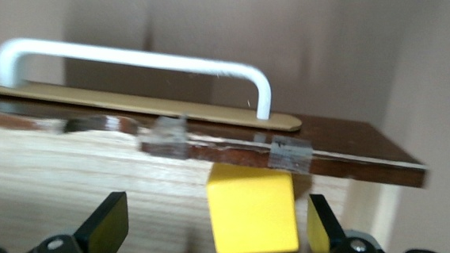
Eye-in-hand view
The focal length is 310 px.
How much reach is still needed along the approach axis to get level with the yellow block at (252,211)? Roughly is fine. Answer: Looks like 3 cm.
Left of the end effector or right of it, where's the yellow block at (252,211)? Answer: My answer: right.
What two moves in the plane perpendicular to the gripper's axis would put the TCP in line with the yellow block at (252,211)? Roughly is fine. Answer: The gripper should go 2 cm right and 2 cm down.
